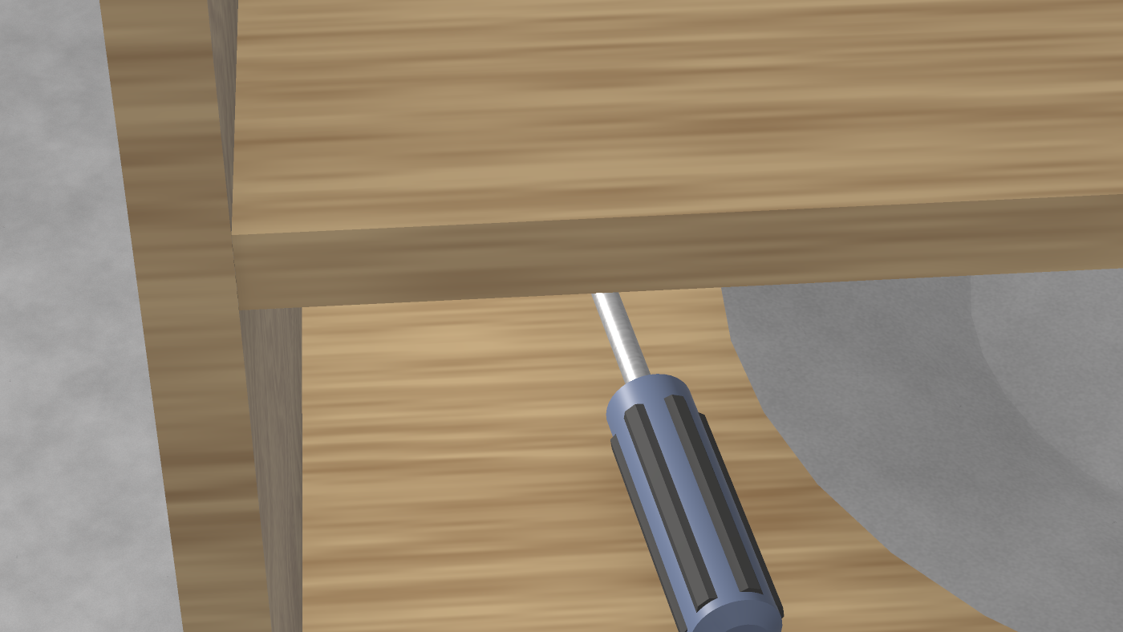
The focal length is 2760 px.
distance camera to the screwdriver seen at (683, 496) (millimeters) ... 499
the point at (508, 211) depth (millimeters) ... 355
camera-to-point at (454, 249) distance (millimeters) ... 356
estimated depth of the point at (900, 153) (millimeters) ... 364
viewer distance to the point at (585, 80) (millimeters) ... 377
